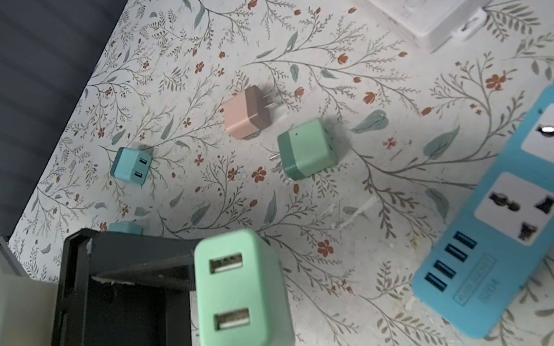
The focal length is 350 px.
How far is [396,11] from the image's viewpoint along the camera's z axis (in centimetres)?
31.3

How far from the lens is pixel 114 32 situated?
63.7 centimetres

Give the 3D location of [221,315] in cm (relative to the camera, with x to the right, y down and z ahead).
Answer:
(-2.1, 4.9, 12.5)

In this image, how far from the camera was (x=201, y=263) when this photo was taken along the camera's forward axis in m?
0.13

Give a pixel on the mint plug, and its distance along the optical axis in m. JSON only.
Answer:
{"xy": [240, 295], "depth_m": 0.125}

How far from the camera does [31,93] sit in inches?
23.26

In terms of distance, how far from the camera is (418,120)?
0.994 feet

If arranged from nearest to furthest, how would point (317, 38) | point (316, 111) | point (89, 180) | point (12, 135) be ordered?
point (316, 111) → point (317, 38) → point (89, 180) → point (12, 135)

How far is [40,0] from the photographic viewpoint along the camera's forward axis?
570 millimetres

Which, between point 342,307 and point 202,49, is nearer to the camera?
point 342,307

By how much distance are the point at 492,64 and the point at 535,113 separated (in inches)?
2.74

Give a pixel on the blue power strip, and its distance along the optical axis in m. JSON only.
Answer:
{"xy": [524, 210], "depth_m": 0.221}

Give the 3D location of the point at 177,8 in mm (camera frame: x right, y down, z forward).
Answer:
(-162, -247, 551)

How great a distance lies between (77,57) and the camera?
0.64 meters

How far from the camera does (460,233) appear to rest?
0.767 feet

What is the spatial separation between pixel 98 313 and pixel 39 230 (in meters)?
0.51

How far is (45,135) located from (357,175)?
599mm

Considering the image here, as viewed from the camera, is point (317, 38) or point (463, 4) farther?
point (317, 38)

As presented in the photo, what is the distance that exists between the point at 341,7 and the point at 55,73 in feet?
1.75
